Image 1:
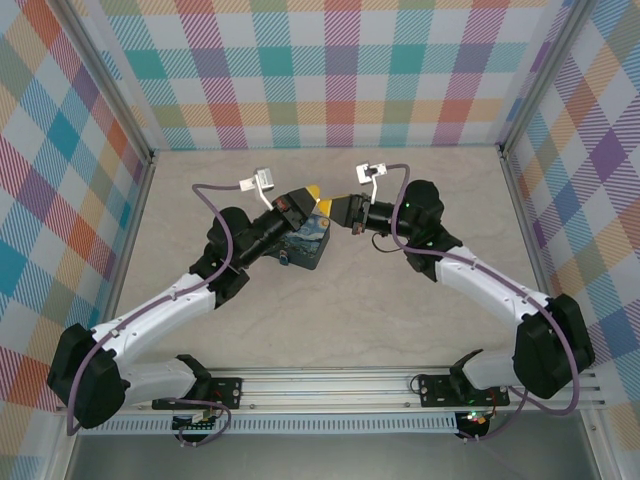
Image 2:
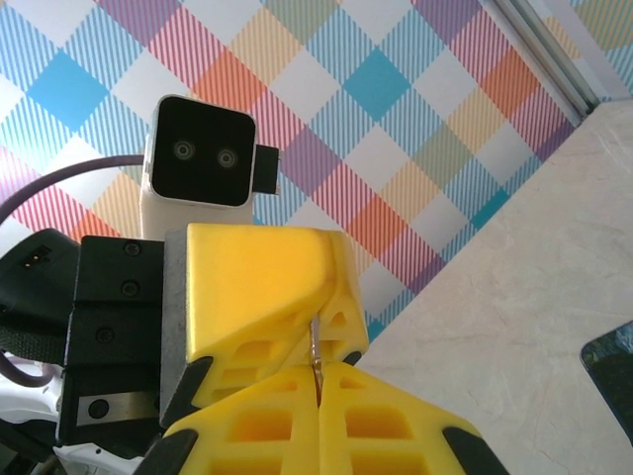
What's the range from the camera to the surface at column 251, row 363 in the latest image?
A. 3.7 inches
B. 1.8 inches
A. 3.7 inches
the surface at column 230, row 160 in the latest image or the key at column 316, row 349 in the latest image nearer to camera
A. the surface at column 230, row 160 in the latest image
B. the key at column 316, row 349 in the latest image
B. the key at column 316, row 349 in the latest image
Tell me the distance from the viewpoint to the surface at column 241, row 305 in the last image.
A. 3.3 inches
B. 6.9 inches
A. 3.3 inches
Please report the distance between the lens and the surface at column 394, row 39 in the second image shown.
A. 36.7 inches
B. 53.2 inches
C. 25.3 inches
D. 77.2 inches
C. 25.3 inches
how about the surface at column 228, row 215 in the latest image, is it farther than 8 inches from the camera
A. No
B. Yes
A. No
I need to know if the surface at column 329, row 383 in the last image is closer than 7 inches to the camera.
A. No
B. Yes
B. Yes
